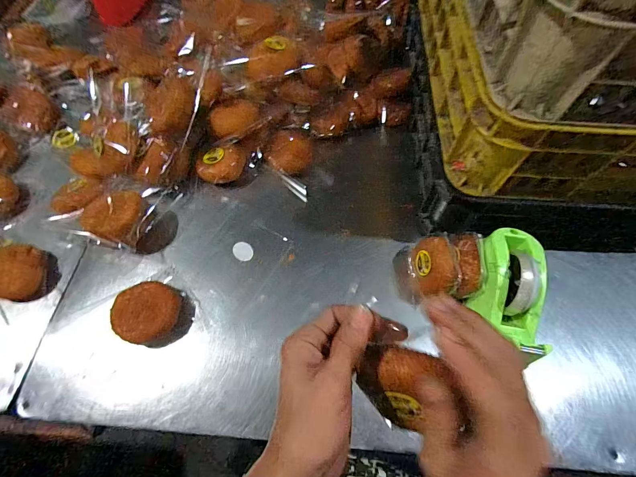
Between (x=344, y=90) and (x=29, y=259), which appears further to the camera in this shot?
(x=344, y=90)

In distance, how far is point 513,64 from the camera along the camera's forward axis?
324mm

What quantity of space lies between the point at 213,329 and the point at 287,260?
0.517 ft

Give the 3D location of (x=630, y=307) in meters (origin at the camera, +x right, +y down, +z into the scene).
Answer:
(0.499, 0.110, 0.512)

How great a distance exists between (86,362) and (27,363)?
87mm

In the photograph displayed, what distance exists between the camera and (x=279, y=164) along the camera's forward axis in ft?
2.04

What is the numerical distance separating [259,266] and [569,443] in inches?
19.90

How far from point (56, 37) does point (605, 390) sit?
1.35 metres

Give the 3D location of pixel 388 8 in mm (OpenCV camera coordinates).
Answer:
(179, -581, 811)

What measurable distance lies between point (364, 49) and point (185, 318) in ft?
2.03

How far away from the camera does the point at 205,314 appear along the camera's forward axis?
50.3 centimetres

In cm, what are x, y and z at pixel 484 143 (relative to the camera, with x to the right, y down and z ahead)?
(20.1, -11.4, 38.9)

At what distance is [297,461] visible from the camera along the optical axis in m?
0.19

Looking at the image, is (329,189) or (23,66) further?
(23,66)

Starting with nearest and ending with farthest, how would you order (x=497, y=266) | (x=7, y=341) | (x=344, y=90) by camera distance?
(x=497, y=266), (x=7, y=341), (x=344, y=90)

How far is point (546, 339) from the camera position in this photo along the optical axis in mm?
505

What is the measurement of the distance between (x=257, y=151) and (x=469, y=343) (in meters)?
0.53

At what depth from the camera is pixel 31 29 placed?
77.5 cm

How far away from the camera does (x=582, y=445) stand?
0.43 m

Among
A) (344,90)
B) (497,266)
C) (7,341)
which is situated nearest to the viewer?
(497,266)

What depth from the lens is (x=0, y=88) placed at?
62.8 cm

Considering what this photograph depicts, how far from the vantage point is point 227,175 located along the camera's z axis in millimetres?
594

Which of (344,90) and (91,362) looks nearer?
(91,362)
